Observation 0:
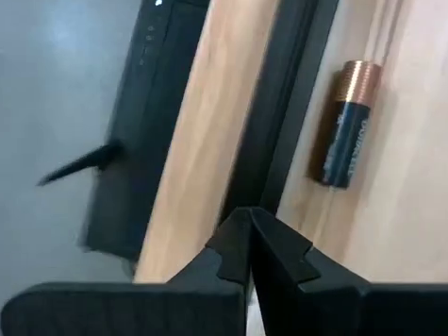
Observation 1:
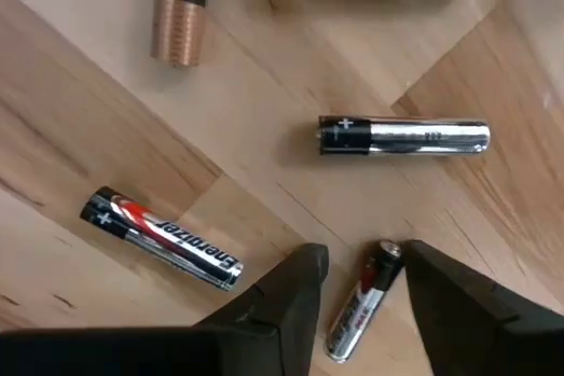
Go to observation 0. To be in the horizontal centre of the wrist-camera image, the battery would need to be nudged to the left.
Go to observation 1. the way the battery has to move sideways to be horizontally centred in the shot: right.
